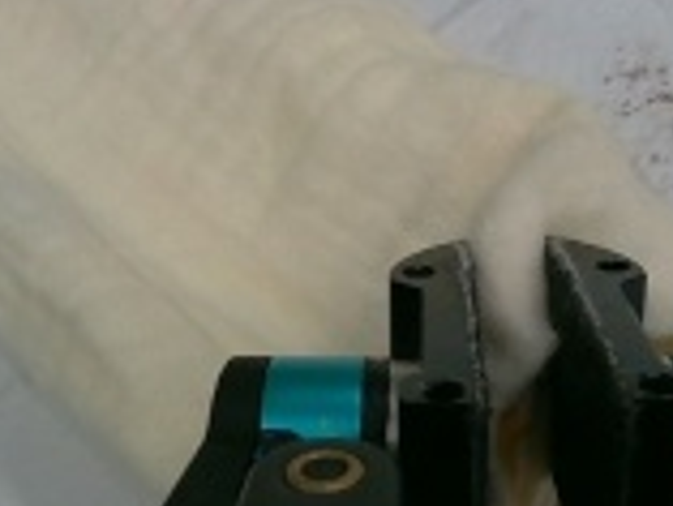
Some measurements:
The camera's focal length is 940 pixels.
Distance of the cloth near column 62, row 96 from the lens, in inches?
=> 5.5 inches.
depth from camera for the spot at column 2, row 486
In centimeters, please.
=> 13.0 centimeters.
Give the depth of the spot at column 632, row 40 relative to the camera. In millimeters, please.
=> 137 millimeters.
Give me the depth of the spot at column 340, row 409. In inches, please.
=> 3.1 inches.
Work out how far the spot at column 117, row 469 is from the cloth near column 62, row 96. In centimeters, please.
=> 5.6 centimeters.
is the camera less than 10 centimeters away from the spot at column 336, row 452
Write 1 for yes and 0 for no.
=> 1
